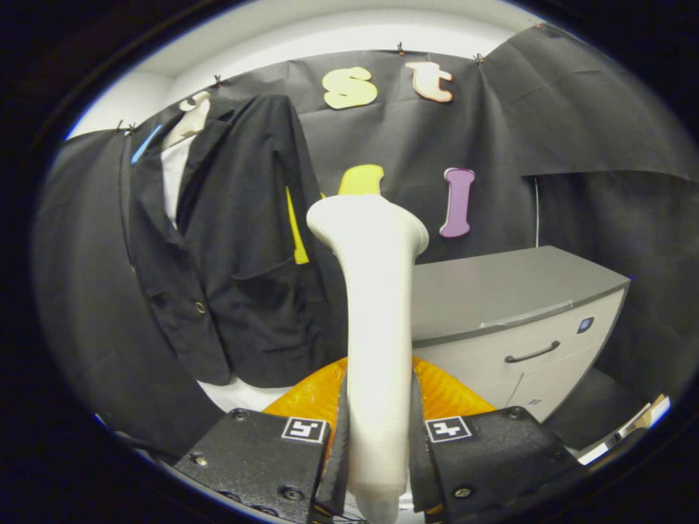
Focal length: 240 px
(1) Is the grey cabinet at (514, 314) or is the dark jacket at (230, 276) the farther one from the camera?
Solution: dark jacket
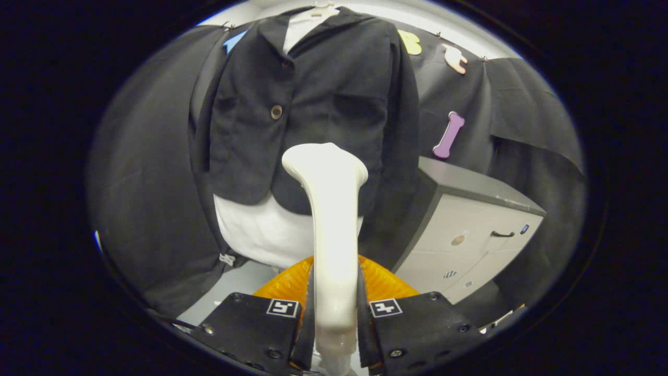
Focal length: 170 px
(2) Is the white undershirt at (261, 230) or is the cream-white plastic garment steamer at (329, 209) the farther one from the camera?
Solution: white undershirt
